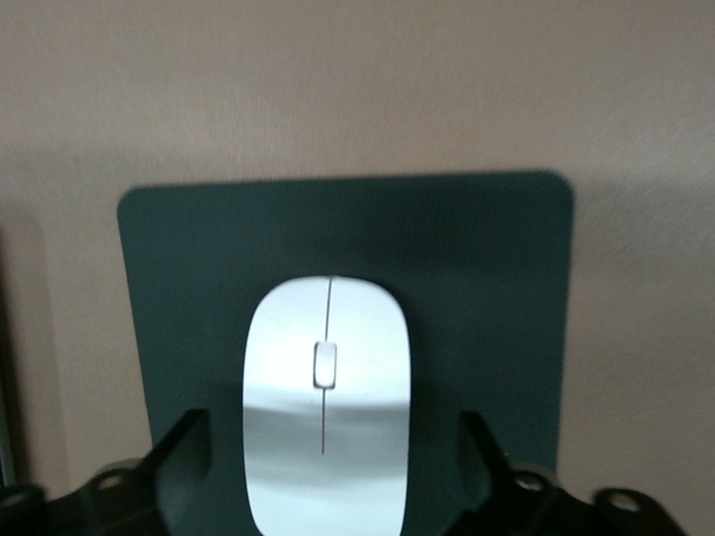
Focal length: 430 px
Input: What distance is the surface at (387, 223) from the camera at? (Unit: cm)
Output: 15.3
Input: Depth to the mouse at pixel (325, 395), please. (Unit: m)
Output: 0.142
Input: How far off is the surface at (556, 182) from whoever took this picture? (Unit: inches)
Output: 5.8
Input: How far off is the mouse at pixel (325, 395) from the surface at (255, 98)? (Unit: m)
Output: 0.104
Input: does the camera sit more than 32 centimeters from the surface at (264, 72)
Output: no
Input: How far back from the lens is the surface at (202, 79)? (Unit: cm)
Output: 14.8
